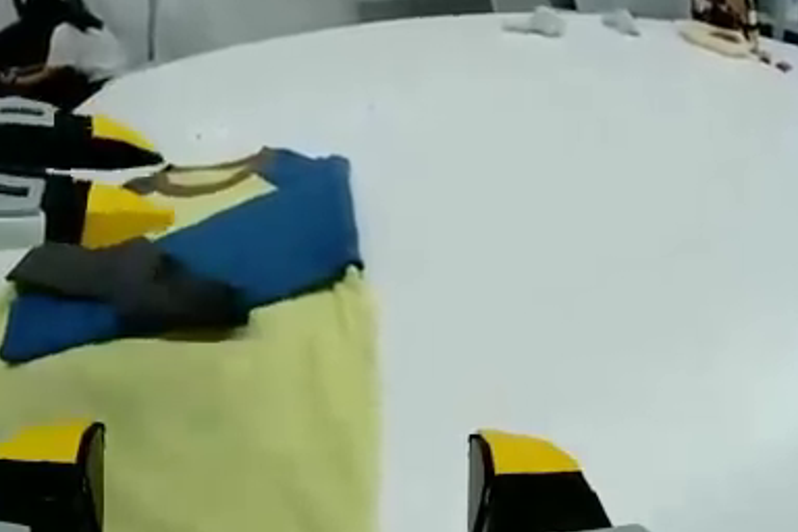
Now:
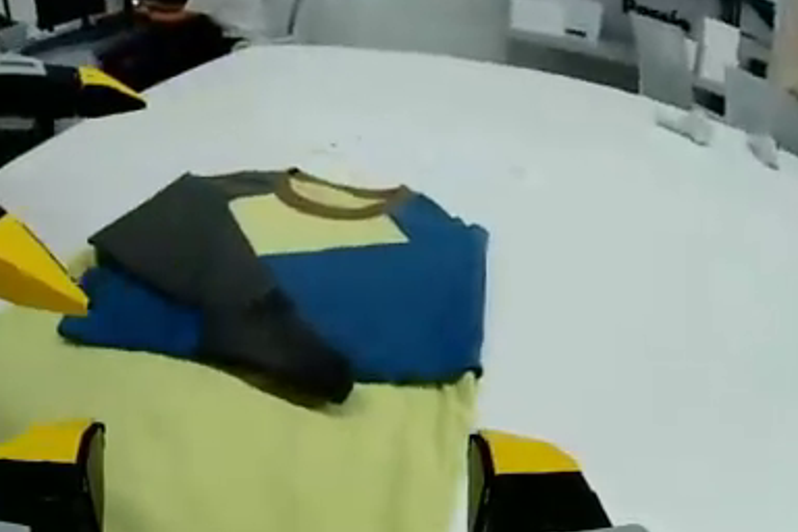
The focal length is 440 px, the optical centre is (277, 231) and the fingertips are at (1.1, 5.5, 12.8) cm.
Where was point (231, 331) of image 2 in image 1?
[142, 305]
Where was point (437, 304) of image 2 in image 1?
[311, 225]
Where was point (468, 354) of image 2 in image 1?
[347, 253]
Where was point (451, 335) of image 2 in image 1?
[329, 243]
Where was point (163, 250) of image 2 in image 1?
[71, 263]
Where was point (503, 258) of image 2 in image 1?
[367, 175]
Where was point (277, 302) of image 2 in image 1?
[174, 270]
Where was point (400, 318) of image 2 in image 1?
[281, 247]
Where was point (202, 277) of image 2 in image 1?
[108, 272]
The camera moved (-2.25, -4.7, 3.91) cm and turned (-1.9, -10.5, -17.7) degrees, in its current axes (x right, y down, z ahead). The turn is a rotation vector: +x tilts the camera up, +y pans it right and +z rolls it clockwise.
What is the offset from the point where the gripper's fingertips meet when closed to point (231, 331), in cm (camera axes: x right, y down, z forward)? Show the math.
Match in image 1: (142, 305)
Lens distortion: small
With the camera's turn undone = (142, 305) rotated by (1.9, 10.5, 17.7) degrees = (213, 257)
Shift in y = 257 - 331 = -74 px
Pixels from centre = 257 - 231 = 26 px
Depth = (focal length · move down - pixels from centre · move ahead) / shift = (440 · (-4.7) - 26 · 3.91) / (-74) = (-2068 - 101.66) / (-74) = -2169.66 / (-74) = 29.3 cm
Right of the camera = (x - centre x) · depth / focal length = (231 - 277) · 29.3 / 440 = -3.1 cm
Down from the camera = (y - centre y) · depth / focal length = (331 - 231) · 29.3 / 440 = 6.7 cm
From the fingertips = (right, down, depth) - fingertips = (-3.1, 6.7, 29.3) - (1.1, 5.5, 12.8) = (-4.2, 1.2, 16.5) cm
Between the fingers? no
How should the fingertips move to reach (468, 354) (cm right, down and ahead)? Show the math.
Match in image 1: (347, 253)
Lens distortion: too large to triangulate
Estimated depth ≈ 24.3 cm
Right of the camera ≈ 11.6 cm
Down from the camera ≈ 7.5 cm
From the fingertips = (right, down, depth) - fingertips = (11.6, 7.5, 24.3) - (1.1, 5.5, 12.8) = (10.5, 2.0, 11.5) cm
Between the fingers? no
